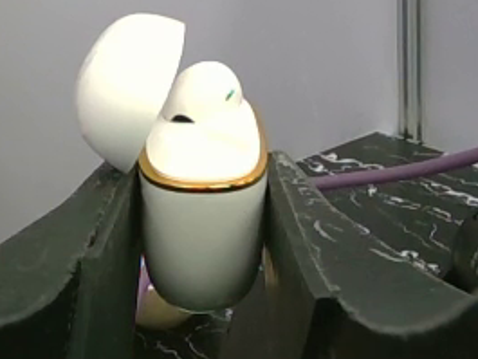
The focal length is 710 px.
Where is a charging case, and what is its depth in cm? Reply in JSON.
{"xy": [201, 163], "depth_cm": 11.5}
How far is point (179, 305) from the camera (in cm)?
12.3
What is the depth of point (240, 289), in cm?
12.3
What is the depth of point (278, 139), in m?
0.992
